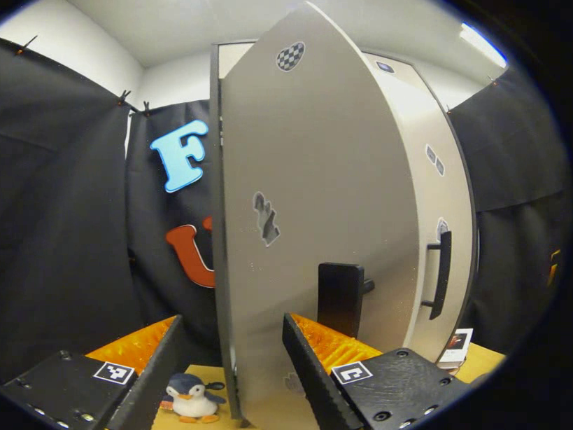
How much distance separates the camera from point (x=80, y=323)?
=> 0.404m
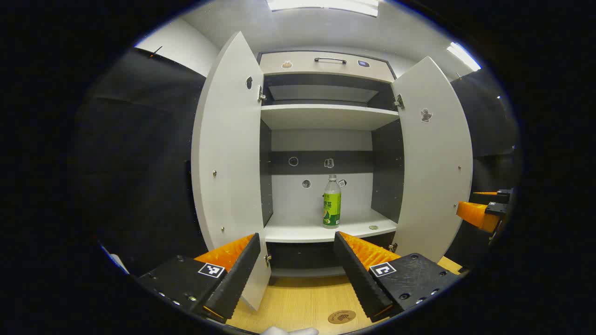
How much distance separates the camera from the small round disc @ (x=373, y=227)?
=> 0.453m
